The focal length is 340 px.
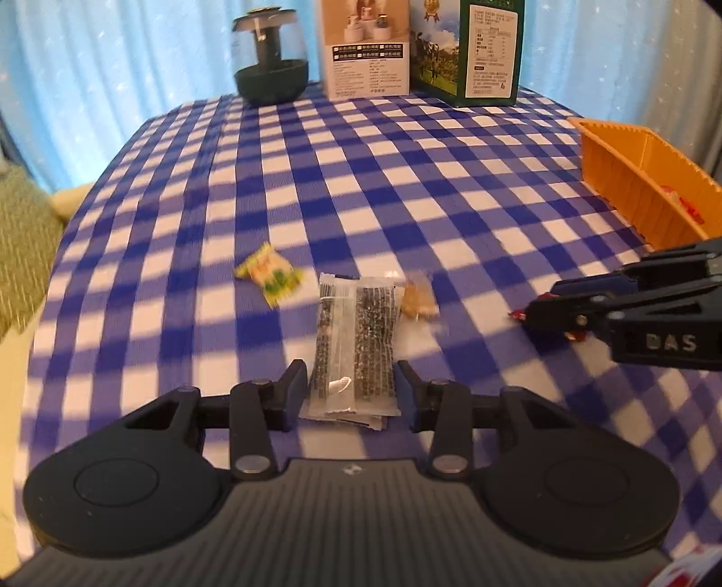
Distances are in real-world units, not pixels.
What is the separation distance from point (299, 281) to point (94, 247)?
0.224 metres

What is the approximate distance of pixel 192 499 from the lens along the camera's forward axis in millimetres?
46

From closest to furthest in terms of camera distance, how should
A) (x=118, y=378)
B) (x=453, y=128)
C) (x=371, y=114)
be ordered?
(x=118, y=378), (x=453, y=128), (x=371, y=114)

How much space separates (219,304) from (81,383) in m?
0.119

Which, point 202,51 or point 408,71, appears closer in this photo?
point 408,71

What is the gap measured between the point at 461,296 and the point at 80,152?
1.225 metres

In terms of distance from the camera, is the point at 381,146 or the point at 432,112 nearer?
the point at 381,146

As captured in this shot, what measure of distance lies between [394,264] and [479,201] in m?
0.114

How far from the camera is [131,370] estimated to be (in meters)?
0.177

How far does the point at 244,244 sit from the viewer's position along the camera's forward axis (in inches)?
9.81

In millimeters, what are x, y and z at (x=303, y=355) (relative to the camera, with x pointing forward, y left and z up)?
(185, 27, -39)

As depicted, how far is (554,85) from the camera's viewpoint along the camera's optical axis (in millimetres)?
679

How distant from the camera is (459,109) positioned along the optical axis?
1.440 ft

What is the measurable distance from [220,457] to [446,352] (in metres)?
0.134

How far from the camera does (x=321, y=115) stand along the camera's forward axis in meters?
0.425

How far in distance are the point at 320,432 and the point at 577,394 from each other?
0.146 m

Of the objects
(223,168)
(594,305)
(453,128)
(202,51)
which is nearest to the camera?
(594,305)

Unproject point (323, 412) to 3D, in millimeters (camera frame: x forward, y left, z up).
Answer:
(141, 12, -56)

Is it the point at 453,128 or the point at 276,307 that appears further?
the point at 453,128

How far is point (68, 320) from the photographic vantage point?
0.659ft

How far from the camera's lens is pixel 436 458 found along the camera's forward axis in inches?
2.42

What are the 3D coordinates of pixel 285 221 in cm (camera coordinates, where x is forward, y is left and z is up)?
(26.6, 5.3, 5.1)

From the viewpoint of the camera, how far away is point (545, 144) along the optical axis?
36.2 cm
